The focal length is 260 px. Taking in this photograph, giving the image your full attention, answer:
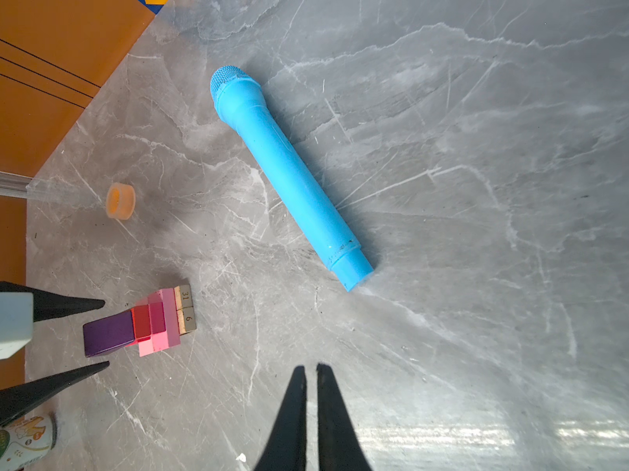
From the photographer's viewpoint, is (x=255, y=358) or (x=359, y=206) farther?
(x=255, y=358)

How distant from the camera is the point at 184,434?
0.305 metres

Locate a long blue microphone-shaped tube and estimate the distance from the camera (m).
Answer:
(289, 175), 0.213 m

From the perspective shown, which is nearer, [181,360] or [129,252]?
[181,360]

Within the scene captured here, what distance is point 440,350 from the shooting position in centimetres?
18.2

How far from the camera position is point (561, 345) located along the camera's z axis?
0.152 m

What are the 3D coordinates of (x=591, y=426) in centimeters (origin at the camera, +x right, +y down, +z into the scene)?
(14.7, 9.5, 14.4)

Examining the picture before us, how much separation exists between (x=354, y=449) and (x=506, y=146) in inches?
7.34

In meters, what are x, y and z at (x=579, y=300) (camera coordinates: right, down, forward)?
(0.147, 0.034, 0.149)

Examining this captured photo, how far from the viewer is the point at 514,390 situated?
16.1 centimetres

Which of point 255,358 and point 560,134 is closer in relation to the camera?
point 560,134

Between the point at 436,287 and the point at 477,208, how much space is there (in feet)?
0.185

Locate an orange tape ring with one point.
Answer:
[120, 200]

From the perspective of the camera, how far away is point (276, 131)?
0.230 m

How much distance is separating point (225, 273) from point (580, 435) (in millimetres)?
287

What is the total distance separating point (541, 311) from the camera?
15.7 cm

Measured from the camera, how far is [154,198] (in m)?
0.370

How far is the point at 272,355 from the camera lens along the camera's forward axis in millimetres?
251

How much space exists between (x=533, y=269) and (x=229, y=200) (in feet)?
0.882
